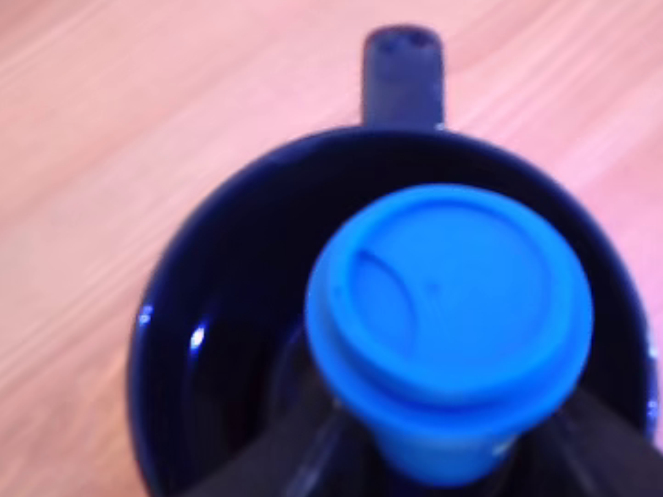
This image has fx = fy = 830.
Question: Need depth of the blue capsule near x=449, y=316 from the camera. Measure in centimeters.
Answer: 10 centimeters

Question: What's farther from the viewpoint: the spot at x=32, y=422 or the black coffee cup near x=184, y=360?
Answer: the spot at x=32, y=422

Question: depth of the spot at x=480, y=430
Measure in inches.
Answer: 4 inches

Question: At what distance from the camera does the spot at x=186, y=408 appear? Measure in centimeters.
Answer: 14 centimeters

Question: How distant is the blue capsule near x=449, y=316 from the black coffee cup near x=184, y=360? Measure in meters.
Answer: 0.06 meters

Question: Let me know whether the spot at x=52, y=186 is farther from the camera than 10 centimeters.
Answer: yep

